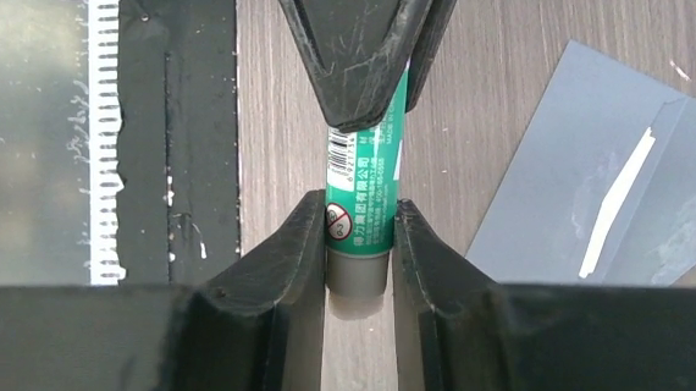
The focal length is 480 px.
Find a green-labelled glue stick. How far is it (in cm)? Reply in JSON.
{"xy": [363, 158], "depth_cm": 11.9}
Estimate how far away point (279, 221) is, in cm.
40.2
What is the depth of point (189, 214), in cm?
40.3
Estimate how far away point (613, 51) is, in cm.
39.9
